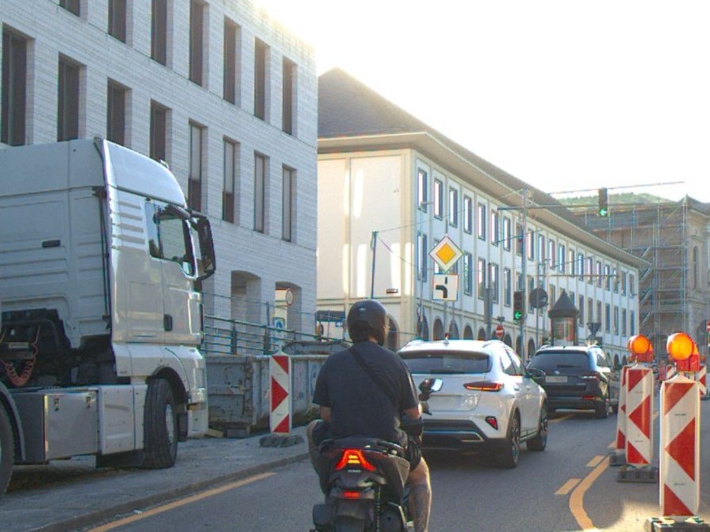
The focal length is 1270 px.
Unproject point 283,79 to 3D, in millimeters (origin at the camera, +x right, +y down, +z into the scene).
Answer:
(-2510, -6278, 45694)

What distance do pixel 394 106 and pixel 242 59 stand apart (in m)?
33.3

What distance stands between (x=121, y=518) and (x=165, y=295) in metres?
4.19

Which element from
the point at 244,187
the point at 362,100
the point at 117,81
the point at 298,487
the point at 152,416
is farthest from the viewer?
the point at 362,100

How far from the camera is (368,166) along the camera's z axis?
60.7m

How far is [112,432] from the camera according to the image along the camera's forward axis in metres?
12.9

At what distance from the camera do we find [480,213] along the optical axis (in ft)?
236

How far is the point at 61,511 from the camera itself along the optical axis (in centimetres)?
1040

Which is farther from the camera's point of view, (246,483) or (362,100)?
(362,100)

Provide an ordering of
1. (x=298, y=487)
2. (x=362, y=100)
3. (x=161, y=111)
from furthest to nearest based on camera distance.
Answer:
(x=362, y=100), (x=161, y=111), (x=298, y=487)

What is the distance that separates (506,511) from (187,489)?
311 cm

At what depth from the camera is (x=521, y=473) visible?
14370mm

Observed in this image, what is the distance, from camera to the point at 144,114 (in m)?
36.0

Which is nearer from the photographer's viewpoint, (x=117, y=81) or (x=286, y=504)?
(x=286, y=504)

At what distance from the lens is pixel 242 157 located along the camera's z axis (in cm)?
4227

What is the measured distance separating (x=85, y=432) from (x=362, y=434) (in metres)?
5.52

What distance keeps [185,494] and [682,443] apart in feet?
15.9

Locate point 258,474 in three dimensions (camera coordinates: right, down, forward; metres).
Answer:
(-1.07, 2.21, 14.16)

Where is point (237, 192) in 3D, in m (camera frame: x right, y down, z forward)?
(-3.80, -2.29, 42.17)

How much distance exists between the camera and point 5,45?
29.9m

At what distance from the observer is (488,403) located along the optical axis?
47.8ft

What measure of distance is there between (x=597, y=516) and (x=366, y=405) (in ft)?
12.4

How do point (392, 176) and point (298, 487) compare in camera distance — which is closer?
point (298, 487)
